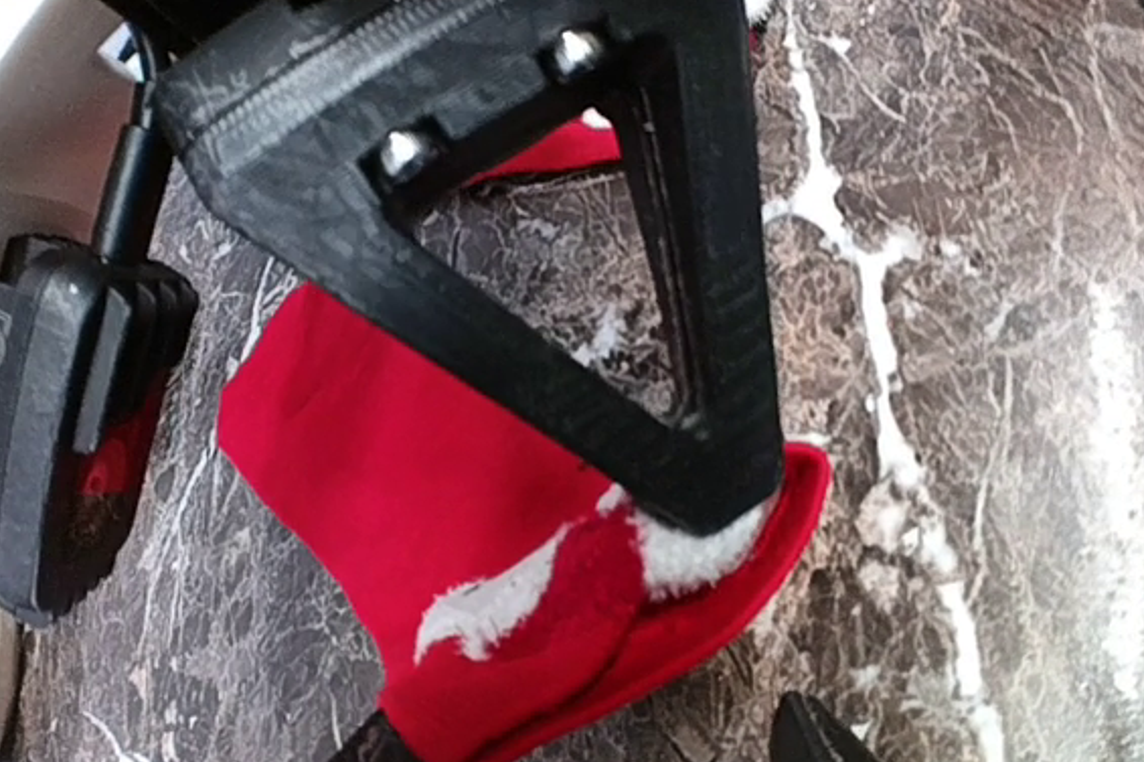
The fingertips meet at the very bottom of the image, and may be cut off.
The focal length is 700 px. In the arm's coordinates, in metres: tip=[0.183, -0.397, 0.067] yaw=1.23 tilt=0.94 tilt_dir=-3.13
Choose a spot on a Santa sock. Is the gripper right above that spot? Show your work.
Santa sock: at (525, 600)
Spot straight below the gripper: (709, 711)
Offset right in the picture ≈ -0.014 m
Offset up in the picture ≈ 0.021 m
Picture right, in the arm's axes = (cos(yaw), sin(yaw)) = (cos(1.23), sin(1.23)) = (0.334, 0.942)
Picture up, in the arm's axes = (-sin(yaw), cos(yaw)) = (-0.942, 0.334)
Move = offset right × picture right + offset up × picture up = -0.014 × (0.334, 0.942) + 0.021 × (-0.942, 0.334) = (-0.024, -0.006) m
Goal = tip + move = (0.183, -0.397) + (-0.024, -0.006) = (0.159, -0.403) m
Length of the move = √((-0.024)² + (-0.006)²) = 0.025 m
Lined up (within 0.02 m)? 0.025 ≥ 0.02, so no
